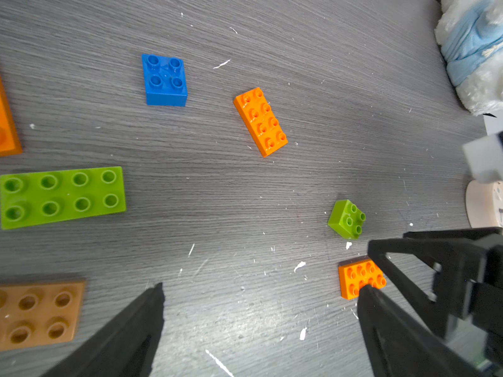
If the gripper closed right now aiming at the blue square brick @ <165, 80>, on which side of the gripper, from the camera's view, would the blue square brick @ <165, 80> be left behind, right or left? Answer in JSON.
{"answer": "left"}
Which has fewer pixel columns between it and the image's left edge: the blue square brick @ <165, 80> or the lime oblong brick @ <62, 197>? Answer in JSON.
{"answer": "the lime oblong brick"}
